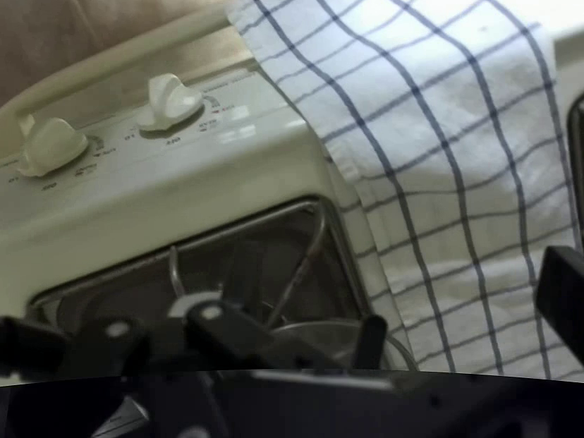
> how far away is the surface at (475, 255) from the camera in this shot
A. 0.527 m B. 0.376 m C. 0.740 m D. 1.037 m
B. 0.376 m
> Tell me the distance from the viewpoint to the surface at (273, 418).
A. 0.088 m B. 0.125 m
A. 0.088 m
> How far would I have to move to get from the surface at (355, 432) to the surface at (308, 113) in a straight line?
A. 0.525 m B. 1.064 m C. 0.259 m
C. 0.259 m
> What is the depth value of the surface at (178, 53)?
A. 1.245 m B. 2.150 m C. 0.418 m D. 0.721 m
C. 0.418 m
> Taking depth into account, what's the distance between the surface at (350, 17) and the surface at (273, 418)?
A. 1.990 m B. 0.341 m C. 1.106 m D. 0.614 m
B. 0.341 m
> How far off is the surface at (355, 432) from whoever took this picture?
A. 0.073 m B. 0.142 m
A. 0.073 m
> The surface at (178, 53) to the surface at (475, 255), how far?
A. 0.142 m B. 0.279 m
B. 0.279 m
